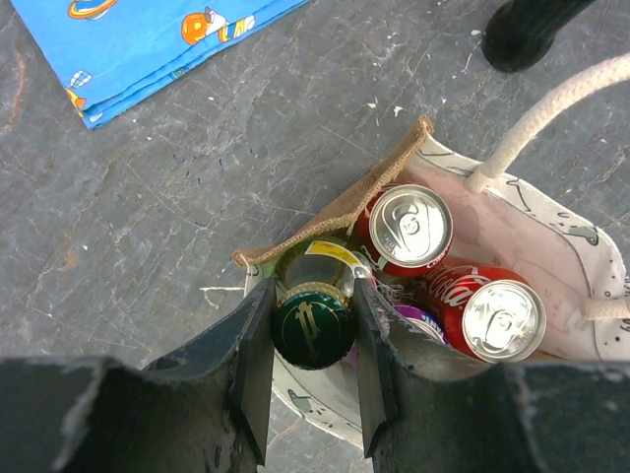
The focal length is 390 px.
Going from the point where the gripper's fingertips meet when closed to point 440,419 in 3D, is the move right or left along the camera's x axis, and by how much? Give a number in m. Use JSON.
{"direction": "right", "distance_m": 0.019}

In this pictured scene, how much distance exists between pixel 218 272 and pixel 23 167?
0.225 metres

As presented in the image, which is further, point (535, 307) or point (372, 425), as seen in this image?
point (535, 307)

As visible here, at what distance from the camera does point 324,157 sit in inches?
14.60

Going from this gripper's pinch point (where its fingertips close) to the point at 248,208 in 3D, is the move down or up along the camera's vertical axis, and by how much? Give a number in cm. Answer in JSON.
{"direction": "up", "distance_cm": 4.5}

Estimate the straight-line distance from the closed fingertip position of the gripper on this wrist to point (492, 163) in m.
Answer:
0.123

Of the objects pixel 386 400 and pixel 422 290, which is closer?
pixel 386 400

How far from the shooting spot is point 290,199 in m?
0.368

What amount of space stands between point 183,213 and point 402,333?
12.63 inches

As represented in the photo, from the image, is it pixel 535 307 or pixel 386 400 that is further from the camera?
pixel 535 307

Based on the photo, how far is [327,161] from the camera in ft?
1.215

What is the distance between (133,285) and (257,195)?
14.7 cm

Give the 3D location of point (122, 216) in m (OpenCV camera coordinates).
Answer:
(-0.193, -0.019, 0.372)

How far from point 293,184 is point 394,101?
0.418 ft

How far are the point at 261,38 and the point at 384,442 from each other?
39.1cm

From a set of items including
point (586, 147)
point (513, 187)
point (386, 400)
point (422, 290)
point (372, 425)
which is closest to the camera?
point (386, 400)

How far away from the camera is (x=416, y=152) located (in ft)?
0.783

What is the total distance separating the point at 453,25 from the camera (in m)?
0.378

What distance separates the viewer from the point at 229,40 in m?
0.378

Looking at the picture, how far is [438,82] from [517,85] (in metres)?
0.076

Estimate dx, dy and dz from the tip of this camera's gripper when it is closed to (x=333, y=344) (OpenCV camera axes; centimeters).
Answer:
(0.6, 1.6, -2.5)

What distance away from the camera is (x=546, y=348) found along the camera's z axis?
269 millimetres

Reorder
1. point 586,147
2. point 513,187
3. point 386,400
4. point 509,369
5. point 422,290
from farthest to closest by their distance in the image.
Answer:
point 586,147 > point 422,290 > point 513,187 > point 386,400 > point 509,369

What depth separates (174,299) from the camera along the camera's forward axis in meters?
0.364

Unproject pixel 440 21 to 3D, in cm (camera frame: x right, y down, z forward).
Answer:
(11.9, -21.3, 37.8)

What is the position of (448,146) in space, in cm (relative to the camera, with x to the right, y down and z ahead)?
(12.2, -8.6, 36.8)

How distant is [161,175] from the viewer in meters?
0.374
